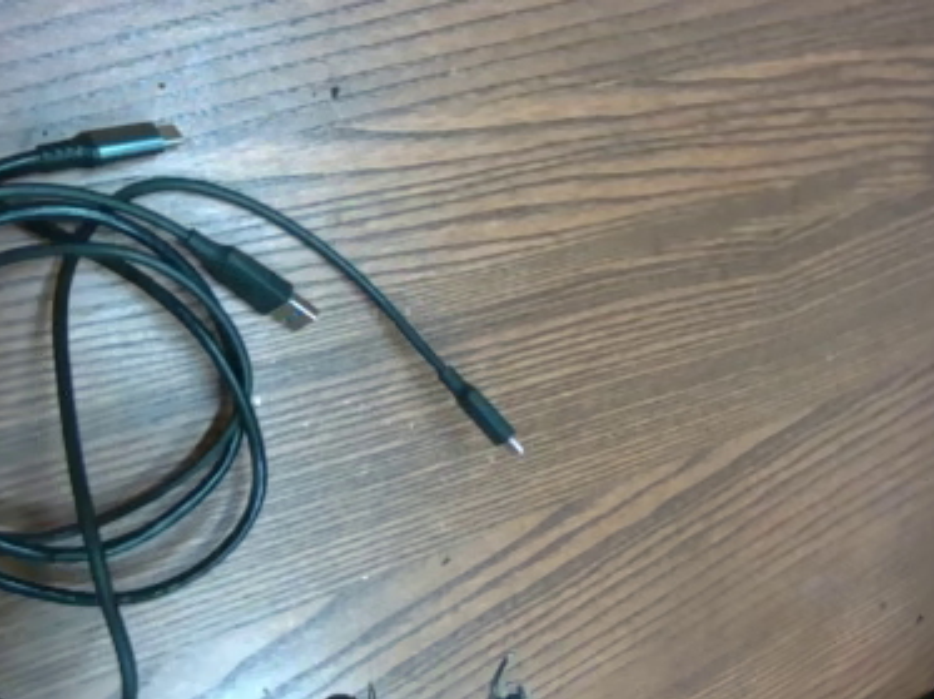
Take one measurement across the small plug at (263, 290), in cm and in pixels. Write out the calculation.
True size ≈ 4.8 cm
Edge pixels: (188, 236), (308, 322)
Size in the image = √((308 - 188)² + (322 - 236)²) = 148 px
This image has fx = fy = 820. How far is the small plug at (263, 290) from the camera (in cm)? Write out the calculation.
Distance = focal length × true size / size in the image = 820 × 4.8 / 148 = 26.6 cm
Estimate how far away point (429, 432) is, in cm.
31.4
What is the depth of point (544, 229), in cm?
32.1
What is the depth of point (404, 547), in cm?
31.8
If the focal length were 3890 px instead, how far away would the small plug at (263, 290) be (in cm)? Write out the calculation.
Distance = focal length × true size / size in the image = 3890 × 4.8 / 148 = 126.2 cm
